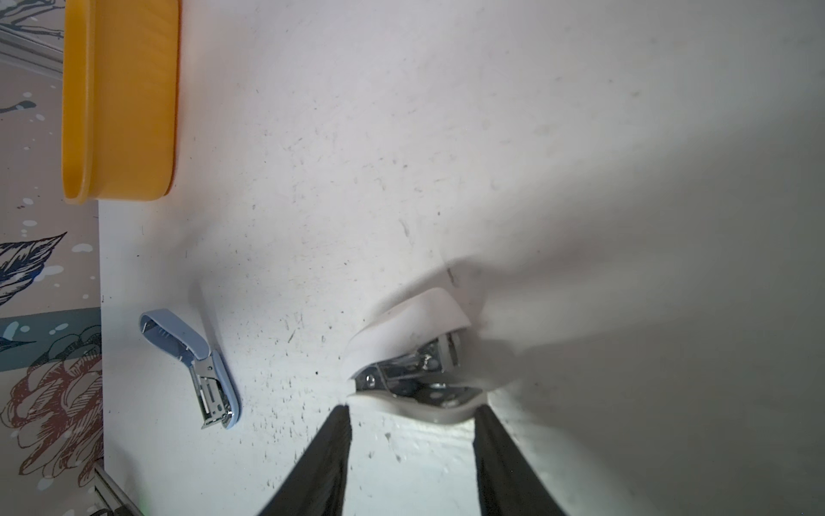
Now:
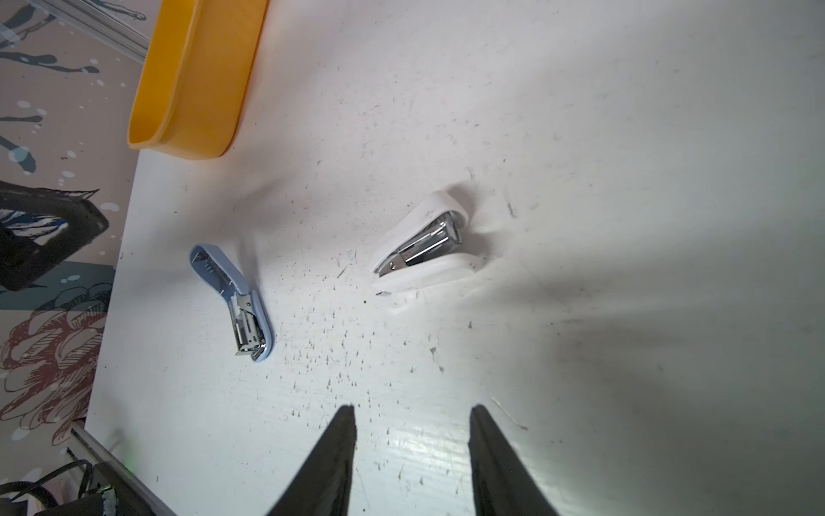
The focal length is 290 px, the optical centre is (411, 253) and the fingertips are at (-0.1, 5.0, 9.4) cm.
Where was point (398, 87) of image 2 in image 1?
[318, 115]
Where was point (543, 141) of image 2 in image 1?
[481, 190]
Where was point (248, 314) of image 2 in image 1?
[210, 380]
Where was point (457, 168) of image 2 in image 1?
[391, 221]
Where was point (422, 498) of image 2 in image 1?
out of view
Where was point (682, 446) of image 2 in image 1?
out of view
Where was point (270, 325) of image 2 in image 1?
[235, 388]
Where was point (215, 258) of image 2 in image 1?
[165, 325]
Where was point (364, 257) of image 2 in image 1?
[310, 321]
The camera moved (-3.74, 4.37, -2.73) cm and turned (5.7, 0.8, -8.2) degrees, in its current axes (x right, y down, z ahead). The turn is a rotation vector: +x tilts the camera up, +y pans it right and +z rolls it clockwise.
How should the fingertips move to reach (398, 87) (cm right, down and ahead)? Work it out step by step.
In image 1: (318, 115)
Lens distortion: small
Without the rotation = (318, 115) rotated by (-5.7, -0.8, 8.2) degrees = (335, 137)
Shift in x = 335 - 398 = -63 px
Pixels from centre = 335 - 411 = -76 px
Depth = (focal length * move right - pixels from centre * move ahead) / shift = (290 * (-3.74) - (-76) * (-2.73)) / (-63) = (-1084.6 - 207.48) / (-63) = -1292.08 / (-63) = 20.5 cm
Right of the camera ≈ -0.9 cm
Down from the camera ≈ -11.0 cm
From the fingertips = (right, down, depth) - fingertips = (-0.9, -11.0, 20.5) - (-0.1, 5.0, 9.4) = (-0.8, -16.0, 11.1) cm
If I closed now, would that point be between the fingertips? no
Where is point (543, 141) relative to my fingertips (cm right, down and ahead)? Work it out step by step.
In image 1: (481, 190)
Lens distortion: small
Without the rotation = (481, 190) rotated by (-5.7, -0.8, 8.2) degrees = (482, 230)
Shift in y = 230 - 141 = 89 px
Pixels from centre = 230 - 253 = -23 px
Depth = (focal length * move down - pixels from centre * move ahead) / shift = (290 * 4.37 - (-23) * (-2.73)) / 89 = (1267.3 - 62.79) / 89 = 1204.51 / 89 = 13.5 cm
Right of the camera ≈ 6.2 cm
Down from the camera ≈ -4.9 cm
From the fingertips = (right, down, depth) - fingertips = (6.2, -4.9, 13.5) - (-0.1, 5.0, 9.4) = (6.3, -9.9, 4.1) cm
If I closed now, would that point be between the fingertips? no
